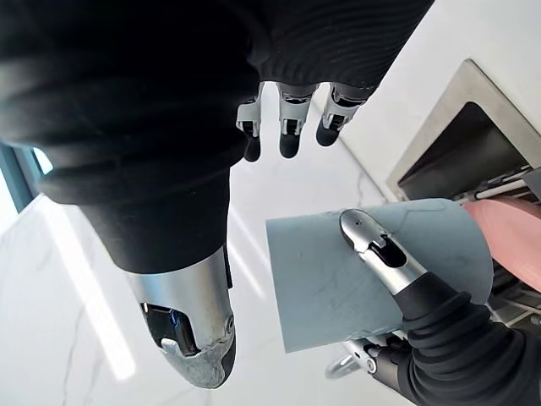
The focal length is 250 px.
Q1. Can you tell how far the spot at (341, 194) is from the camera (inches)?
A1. 26.2

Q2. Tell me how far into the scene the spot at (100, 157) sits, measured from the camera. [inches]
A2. 1.9

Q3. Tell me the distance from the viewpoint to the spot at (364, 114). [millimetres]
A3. 439

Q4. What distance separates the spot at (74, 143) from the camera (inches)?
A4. 1.8

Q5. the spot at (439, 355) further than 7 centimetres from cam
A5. yes

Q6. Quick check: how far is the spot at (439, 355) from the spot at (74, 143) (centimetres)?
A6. 15.3

